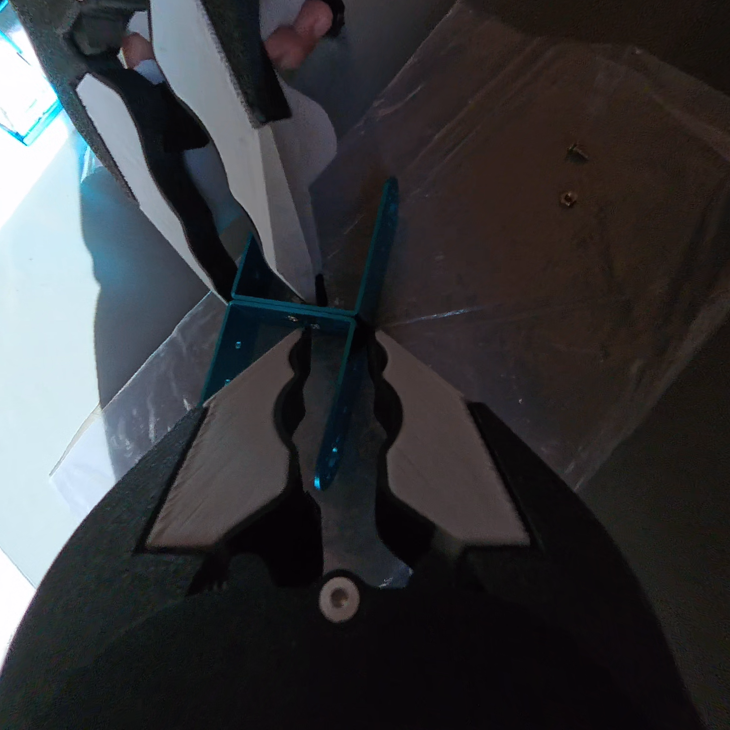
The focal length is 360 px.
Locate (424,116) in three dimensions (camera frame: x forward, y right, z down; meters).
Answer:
(0.175, 0.027, -0.119)

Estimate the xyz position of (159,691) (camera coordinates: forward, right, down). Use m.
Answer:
(0.041, -0.025, 0.039)

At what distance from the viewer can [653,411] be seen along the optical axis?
13.1 cm

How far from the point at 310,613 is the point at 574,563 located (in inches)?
1.73

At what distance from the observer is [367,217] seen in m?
0.170

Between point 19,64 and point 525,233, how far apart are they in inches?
14.74

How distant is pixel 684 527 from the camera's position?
12.2 cm

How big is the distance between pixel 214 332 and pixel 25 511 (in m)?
0.135

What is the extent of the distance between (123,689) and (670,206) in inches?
7.95

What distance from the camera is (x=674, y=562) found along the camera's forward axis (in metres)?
0.121

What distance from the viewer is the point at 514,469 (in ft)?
0.257

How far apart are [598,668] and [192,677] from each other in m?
0.050

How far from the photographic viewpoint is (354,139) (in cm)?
18.0

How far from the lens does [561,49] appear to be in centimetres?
16.7

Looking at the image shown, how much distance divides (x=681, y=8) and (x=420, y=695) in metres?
0.253

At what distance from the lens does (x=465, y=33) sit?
17.9cm

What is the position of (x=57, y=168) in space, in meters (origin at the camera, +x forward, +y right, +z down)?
(0.224, -0.202, -0.128)

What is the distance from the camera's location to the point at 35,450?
7.13 inches
